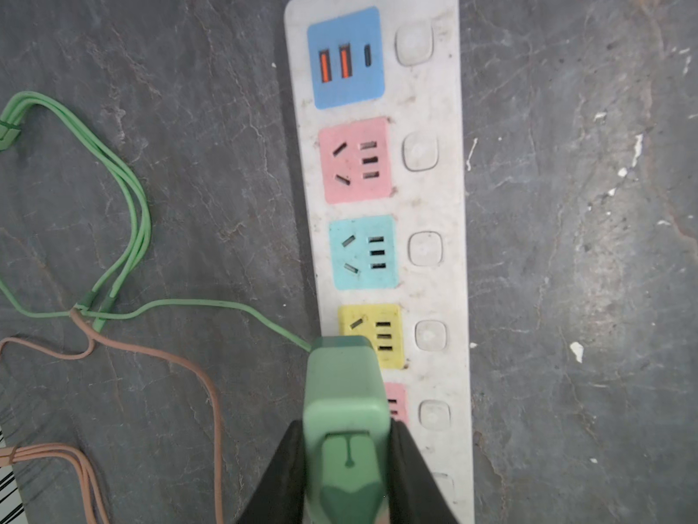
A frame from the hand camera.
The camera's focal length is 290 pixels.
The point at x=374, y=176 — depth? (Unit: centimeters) 14.2 cm
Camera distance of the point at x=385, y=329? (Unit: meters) 0.153 m
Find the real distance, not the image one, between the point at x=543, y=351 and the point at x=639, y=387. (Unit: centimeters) 5.0 cm
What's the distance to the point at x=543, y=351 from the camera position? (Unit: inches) 6.5 in
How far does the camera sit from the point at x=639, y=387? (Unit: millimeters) 157 mm
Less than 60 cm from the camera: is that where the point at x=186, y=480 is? yes
